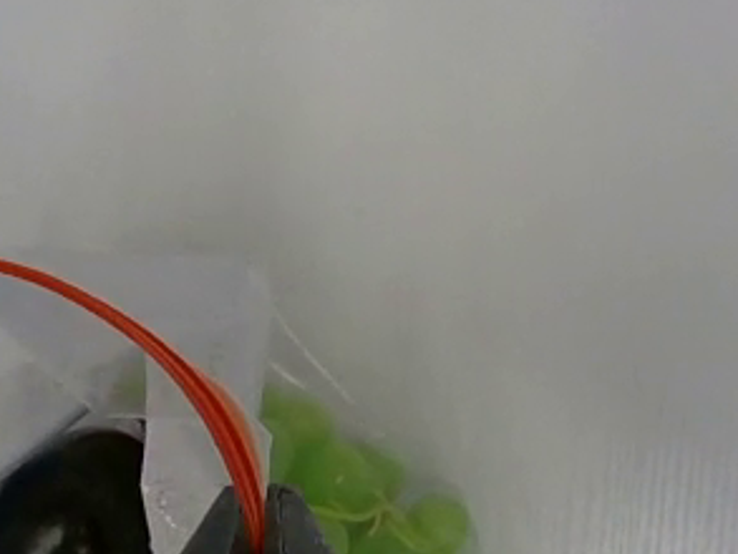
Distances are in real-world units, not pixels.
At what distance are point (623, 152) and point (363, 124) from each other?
8.5 centimetres

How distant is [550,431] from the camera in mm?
315

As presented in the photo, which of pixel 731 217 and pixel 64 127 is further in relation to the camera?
pixel 64 127

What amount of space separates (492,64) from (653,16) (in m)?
0.06

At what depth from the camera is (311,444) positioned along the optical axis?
0.31m

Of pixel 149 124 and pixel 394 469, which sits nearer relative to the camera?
pixel 394 469

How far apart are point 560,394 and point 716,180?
0.09m

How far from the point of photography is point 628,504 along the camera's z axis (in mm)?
308

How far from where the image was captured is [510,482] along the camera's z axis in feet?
1.02

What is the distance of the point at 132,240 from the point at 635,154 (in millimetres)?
169

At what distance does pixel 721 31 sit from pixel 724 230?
67mm

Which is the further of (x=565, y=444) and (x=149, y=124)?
(x=149, y=124)

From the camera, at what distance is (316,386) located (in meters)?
0.32

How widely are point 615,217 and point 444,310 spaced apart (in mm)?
62

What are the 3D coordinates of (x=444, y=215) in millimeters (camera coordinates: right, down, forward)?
(24, -20, 332)

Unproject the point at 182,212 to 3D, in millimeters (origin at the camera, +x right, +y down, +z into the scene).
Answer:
(-64, -22, 338)

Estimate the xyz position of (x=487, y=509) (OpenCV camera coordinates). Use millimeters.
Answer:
(37, 74, 310)

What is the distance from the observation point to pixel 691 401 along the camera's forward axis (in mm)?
314

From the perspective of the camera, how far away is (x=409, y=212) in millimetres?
333

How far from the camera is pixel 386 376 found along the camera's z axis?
1.054ft

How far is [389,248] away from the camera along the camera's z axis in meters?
0.33
